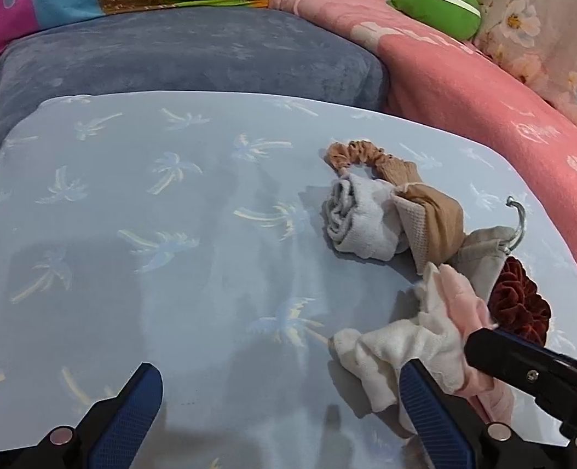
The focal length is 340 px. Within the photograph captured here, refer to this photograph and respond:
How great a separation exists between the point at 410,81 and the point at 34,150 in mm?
630

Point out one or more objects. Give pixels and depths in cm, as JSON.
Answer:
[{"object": "white cloth", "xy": [394, 347], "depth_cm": 14.0}, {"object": "grey-blue cushion", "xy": [191, 57], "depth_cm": 42.7}, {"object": "pale blue sheet", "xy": [109, 298], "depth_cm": 17.3}, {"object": "pink blanket", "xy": [520, 134], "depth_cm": 44.4}, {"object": "rolled grey sock", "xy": [356, 221], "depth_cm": 20.9}]

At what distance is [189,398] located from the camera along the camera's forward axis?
14.8cm

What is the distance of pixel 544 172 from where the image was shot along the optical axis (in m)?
0.416

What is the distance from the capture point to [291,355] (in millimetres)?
174

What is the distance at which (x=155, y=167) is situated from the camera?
25.2 centimetres

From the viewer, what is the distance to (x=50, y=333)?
0.491 feet

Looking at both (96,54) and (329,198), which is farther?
(96,54)

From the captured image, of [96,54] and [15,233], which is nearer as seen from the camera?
[15,233]

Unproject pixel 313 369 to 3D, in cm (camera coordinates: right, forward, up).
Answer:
(1.4, 17.2, -7.3)

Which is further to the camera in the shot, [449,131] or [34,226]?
[449,131]

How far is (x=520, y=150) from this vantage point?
0.441 m

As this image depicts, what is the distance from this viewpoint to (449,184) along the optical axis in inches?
12.93

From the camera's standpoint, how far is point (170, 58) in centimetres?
40.8

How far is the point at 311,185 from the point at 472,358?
18.2 centimetres

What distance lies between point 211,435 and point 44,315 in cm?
11.9

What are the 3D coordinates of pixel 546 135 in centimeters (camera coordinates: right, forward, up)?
(49.1, 48.7, 20.5)

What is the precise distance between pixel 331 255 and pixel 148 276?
0.120m
